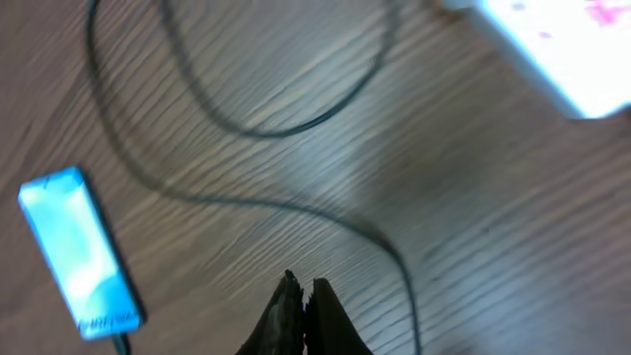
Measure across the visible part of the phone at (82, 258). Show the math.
Real span: about 15.8 cm
Edges: (45, 176), (116, 333)
Apparent span = sqrt((116 - 45)^2 + (333 - 176)^2) = 172 px
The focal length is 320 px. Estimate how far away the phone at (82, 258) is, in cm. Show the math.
Distance from the camera = focal length * real span / apparent span = 320 * 15.8 / 172 = 29.4 cm
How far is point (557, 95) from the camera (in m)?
0.21
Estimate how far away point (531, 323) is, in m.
0.24
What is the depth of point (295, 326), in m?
0.07
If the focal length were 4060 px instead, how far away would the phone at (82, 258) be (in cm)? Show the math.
Distance from the camera = focal length * real span / apparent span = 4060 * 15.8 / 172 = 373.0 cm
